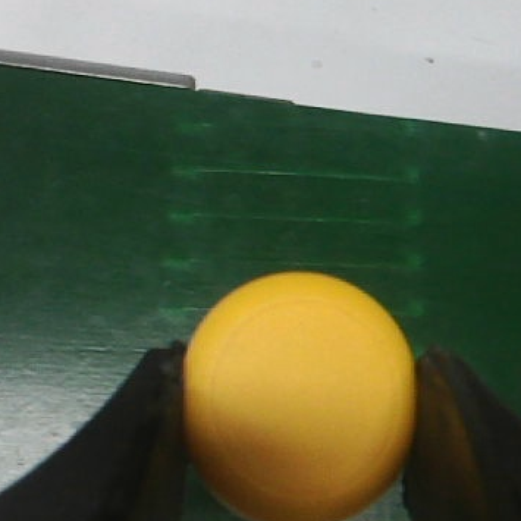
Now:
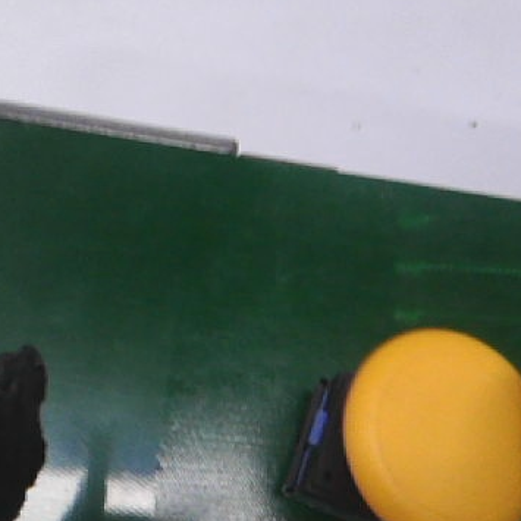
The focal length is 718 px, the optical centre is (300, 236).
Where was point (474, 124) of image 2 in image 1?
[431, 59]
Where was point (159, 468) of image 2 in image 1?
hidden
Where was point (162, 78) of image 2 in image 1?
[123, 22]
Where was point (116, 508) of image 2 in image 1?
hidden
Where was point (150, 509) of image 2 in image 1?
hidden
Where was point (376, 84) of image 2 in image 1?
[334, 23]
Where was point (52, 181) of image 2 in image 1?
[16, 120]
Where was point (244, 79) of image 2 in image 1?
[204, 22]
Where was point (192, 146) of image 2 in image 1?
[151, 83]
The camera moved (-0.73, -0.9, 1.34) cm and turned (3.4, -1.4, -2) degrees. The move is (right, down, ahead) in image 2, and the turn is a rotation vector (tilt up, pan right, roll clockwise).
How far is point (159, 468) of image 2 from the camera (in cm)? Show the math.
In image 1: hidden, so can't triangulate
Depth by eye ≈ 19.1 cm
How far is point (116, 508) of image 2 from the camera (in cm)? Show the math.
In image 1: hidden, so can't triangulate
Depth by eye ≈ 18.6 cm
